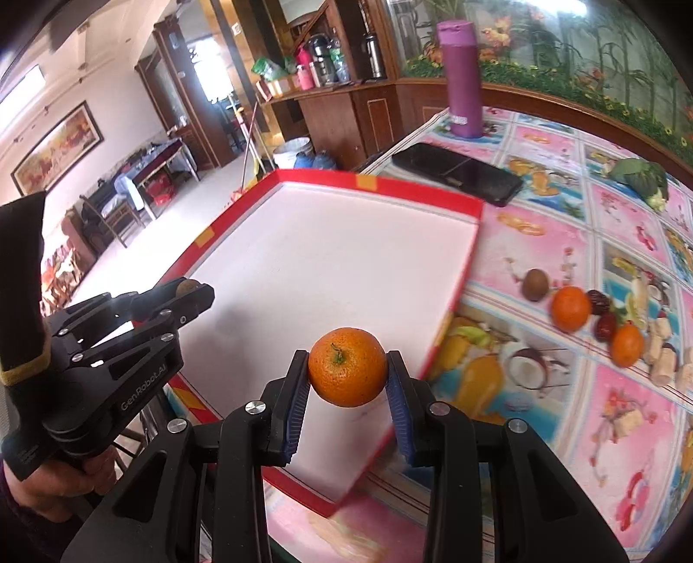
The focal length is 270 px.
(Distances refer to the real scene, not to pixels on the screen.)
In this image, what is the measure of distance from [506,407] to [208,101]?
3.88 meters

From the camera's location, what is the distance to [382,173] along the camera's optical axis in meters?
0.32

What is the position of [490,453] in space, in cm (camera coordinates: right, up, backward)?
(4.5, -5.0, -6.1)

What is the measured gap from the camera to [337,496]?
119 millimetres

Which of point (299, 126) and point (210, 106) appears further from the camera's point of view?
point (210, 106)

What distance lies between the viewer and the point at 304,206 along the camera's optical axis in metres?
0.29

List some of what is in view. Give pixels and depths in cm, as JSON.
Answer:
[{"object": "orange", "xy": [348, 367], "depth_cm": 10.0}]

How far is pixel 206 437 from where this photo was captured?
6.7 cm

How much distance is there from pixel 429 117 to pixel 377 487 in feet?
4.75

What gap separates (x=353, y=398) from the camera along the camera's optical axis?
3.91 inches

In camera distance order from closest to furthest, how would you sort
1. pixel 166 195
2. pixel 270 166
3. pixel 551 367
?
pixel 551 367 → pixel 270 166 → pixel 166 195

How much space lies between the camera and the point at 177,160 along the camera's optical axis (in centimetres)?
289.8

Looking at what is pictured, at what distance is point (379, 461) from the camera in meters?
0.13

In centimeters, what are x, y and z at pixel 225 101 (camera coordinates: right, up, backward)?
(-166.1, 263.1, -277.0)

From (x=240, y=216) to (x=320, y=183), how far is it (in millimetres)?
103

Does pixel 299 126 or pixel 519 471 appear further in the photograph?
pixel 299 126

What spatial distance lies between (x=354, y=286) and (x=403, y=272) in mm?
40

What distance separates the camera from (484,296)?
0.18 m
